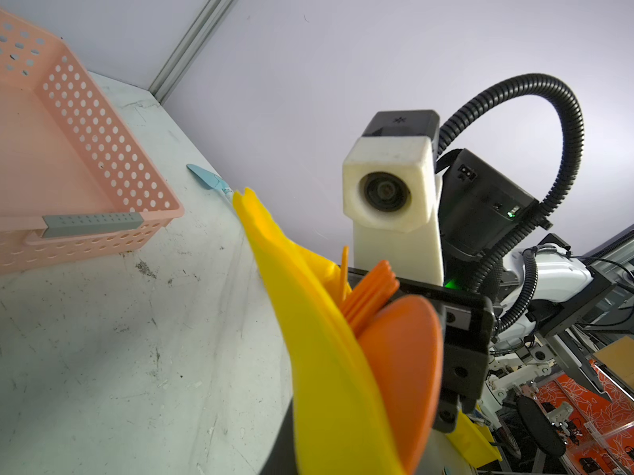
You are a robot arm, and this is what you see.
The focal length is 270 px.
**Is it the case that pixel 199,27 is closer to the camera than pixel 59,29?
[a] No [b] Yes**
[a]

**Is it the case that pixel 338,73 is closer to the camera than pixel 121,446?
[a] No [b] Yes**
[a]

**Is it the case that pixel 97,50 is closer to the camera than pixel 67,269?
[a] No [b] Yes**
[a]

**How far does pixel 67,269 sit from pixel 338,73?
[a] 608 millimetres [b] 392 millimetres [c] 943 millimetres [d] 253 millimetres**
[a]

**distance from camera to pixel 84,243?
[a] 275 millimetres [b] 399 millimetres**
[a]

